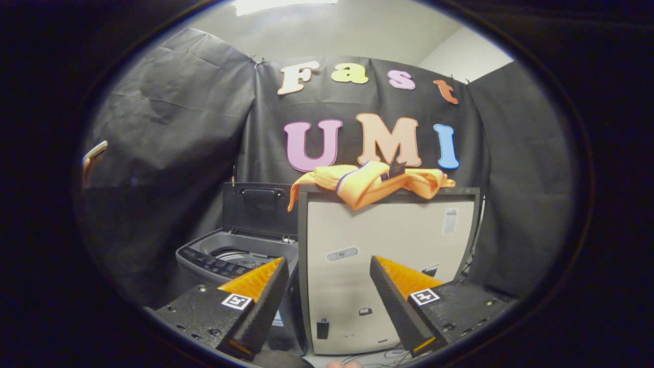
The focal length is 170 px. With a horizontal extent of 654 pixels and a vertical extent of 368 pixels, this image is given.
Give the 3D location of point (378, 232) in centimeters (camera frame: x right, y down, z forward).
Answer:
(8.3, 8.3, 27.6)

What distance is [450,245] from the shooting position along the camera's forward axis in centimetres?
27.6

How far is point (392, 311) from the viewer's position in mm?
72

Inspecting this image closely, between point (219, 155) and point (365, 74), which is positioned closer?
point (219, 155)

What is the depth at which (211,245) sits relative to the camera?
18.47 inches

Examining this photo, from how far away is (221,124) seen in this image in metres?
0.609

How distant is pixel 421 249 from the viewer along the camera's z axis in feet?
0.907

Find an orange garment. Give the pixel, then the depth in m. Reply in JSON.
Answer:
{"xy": [375, 185], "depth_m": 0.244}

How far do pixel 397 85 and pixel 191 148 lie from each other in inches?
48.35

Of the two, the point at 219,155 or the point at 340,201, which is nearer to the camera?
the point at 340,201

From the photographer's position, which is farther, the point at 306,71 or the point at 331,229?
the point at 306,71

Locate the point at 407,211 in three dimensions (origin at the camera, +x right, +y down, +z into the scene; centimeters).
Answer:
(13.5, 4.2, 27.2)

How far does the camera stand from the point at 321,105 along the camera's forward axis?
0.811 m

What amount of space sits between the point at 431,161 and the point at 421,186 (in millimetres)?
690

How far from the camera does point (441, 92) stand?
2.714ft

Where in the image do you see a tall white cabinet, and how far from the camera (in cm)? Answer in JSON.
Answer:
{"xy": [361, 281], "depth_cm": 28.0}

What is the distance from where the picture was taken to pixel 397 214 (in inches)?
10.76

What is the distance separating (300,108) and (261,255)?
85.6cm

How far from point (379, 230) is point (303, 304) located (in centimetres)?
25.2

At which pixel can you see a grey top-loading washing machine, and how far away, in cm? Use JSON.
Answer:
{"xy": [230, 258], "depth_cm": 48.5}
